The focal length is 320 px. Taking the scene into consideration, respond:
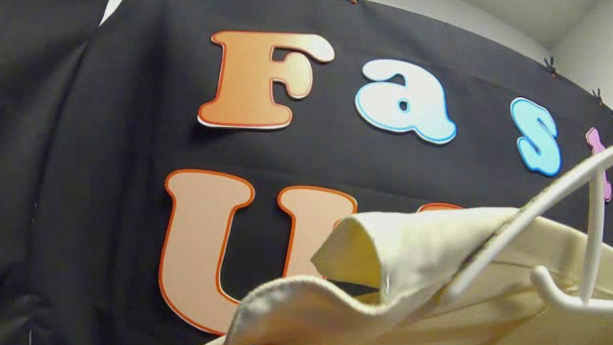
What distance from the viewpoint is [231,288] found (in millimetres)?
446

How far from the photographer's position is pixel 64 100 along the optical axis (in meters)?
0.519

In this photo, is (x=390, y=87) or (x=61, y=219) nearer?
(x=61, y=219)

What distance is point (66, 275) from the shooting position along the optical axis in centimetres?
43.2

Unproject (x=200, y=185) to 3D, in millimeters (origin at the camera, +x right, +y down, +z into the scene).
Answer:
(-176, 24, 506)

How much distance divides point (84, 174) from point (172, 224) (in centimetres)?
22.7

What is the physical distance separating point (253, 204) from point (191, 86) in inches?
11.92

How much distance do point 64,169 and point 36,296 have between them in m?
0.298

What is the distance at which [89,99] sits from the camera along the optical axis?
545 mm

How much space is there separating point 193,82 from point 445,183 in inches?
21.06

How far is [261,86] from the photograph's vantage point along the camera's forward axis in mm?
599

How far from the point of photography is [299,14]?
71.6 centimetres

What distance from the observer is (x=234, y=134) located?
21.73 inches

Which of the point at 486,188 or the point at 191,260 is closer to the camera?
the point at 191,260

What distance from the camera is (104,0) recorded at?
2.048 ft

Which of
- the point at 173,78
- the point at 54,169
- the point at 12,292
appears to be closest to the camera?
the point at 12,292

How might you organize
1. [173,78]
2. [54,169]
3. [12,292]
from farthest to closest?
[173,78]
[54,169]
[12,292]

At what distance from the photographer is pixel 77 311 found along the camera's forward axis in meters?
0.419

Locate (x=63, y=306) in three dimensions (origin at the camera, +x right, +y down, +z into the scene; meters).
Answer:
(-0.437, 0.284, 0.408)

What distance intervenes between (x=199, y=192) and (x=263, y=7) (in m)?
0.570

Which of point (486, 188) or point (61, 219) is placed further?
point (486, 188)

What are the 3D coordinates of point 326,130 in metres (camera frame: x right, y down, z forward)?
(0.038, -0.087, 0.579)

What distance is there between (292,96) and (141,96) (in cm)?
31.6
